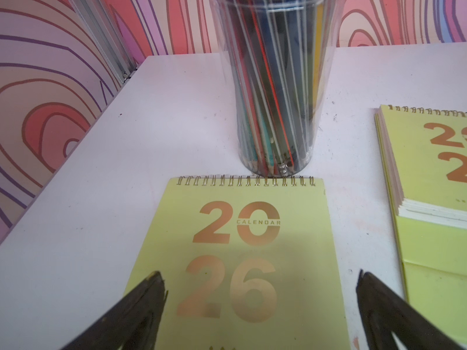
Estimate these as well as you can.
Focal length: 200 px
distance left right from fingers to the yellow-green calendar at column 240, row 242?
Answer:
Left 12 millimetres.
Depth reading at the yellow-green calendar at column 240, row 242?
Answer:
149 millimetres.
